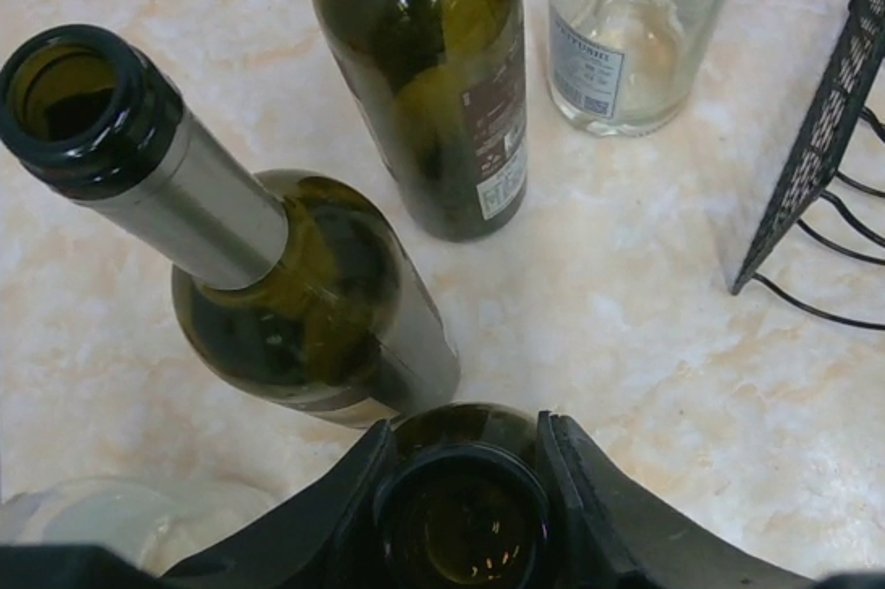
Is the foil-necked green bottle at (x=282, y=277) on the left or right of the gripper as seen in the photo? Format: JSON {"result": "left"}
Distance from the end of the fingers to the green wine bottle at (x=465, y=550), please. I need it in cm. Format: JSON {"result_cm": 3.7}
Measured only along the gripper's pointing direction, how far away from the fingertips is the foil-necked green bottle at (x=282, y=277) (cm)? Format: JSON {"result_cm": 5.2}
